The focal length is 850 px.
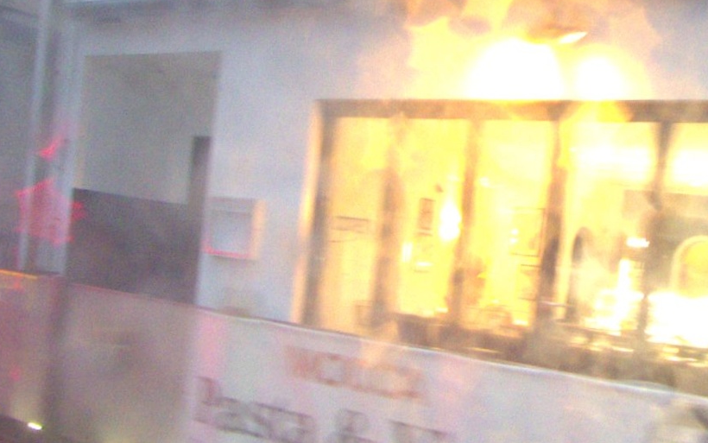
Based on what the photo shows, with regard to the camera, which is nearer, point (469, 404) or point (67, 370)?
point (469, 404)

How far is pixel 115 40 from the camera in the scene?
344 inches

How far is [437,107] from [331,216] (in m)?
1.30

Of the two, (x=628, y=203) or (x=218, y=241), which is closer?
(x=218, y=241)

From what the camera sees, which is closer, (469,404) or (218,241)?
(469,404)

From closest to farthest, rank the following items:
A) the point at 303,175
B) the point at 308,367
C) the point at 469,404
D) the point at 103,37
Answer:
the point at 469,404 < the point at 308,367 < the point at 303,175 < the point at 103,37

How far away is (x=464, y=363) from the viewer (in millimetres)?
3233

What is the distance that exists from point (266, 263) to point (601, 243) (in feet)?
25.8

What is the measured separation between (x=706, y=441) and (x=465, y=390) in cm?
96

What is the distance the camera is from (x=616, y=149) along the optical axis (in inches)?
393

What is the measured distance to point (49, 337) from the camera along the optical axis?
4963 millimetres

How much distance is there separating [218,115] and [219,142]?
1729mm

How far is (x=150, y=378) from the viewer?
4.53 meters

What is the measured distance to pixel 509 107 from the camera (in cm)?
593

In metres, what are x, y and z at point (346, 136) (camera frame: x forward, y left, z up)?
(7.22, 0.03, 0.67)

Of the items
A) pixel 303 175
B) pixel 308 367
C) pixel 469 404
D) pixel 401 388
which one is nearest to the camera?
pixel 469 404

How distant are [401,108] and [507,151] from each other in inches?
182

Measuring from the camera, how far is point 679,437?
2663 millimetres

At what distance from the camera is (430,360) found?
3.37 metres

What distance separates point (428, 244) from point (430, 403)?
640 cm

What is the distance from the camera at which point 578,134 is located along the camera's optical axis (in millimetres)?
5652

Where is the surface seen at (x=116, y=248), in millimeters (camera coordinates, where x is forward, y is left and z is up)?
(9310, 2380, -287)

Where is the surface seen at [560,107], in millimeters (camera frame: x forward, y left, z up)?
(5693, -1392, 747)
